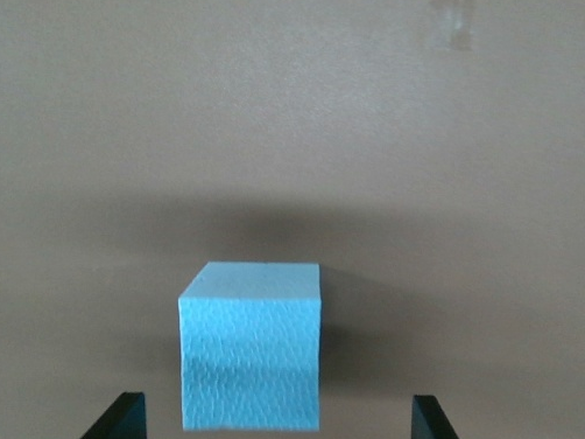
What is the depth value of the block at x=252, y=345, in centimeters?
16.4cm.
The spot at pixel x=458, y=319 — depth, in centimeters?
23.3cm.
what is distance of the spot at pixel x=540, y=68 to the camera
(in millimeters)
209mm.
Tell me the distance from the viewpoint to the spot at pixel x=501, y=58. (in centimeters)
20.9cm.
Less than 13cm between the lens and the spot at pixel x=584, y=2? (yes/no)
No.
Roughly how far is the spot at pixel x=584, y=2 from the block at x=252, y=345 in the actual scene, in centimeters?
21.1cm.
